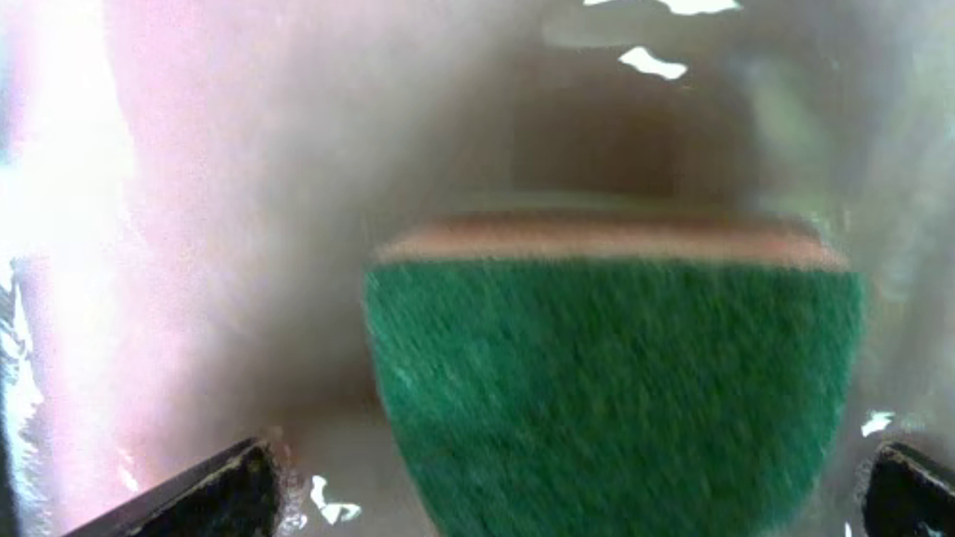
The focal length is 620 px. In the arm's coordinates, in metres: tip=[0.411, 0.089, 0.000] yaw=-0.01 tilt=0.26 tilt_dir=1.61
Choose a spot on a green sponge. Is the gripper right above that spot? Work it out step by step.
Green sponge: pixel (610, 390)
Where the gripper would land: (568, 475)
Offset right in the image ~ 0.005 m
Offset up in the image ~ 0.023 m
Image right, in the arm's axes = (cos(yaw), sin(yaw)) = (cos(-0.01), sin(-0.01)) = (1.000, -0.010)
Image up, in the arm's axes = (-sin(yaw), cos(yaw)) = (0.010, 1.000)
Move = offset right * image right + offset up * image up = 0.005 * (1.000, -0.010) + 0.023 * (0.010, 1.000) = (0.005, 0.023) m
New position = tip + move = (0.411, 0.089) + (0.005, 0.023) = (0.416, 0.112) m
Distance to move = sqrt(0.005**2 + 0.023**2) = 0.024 m
Lined up (within 0.02 m)? 0.024 >= 0.02, so no
